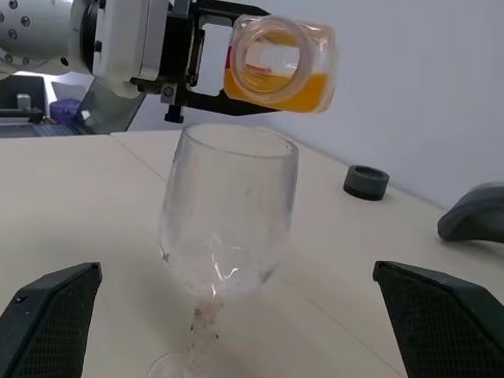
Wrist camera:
the bottle grasp width (inches): 2.1
sensor-to-bottle distance (inches): 7.9
